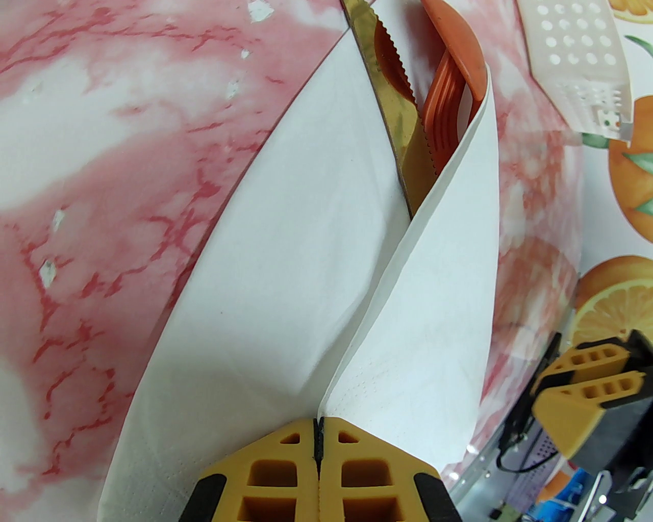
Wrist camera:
### What depth would a depth sensor at the camera report for the olive-brown knife @ (390, 118)?
90 mm

### What's the additional depth of the orange fork @ (447, 127) compared with the spot at (258, 106)?
37 mm

### please estimate depth for the orange spoon @ (460, 46)
87 mm

### In terms of depth, which comes first from the camera: the spot at (390, 237) or the spot at (239, 377)?
the spot at (239, 377)

### Compute the depth of the spot at (208, 335) in camera coordinates.
68 mm

### The orange fork @ (447, 127) from the olive-brown knife @ (390, 118), distance?
27 mm

### Please report the distance between the lens and the spot at (435, 23).
84 mm

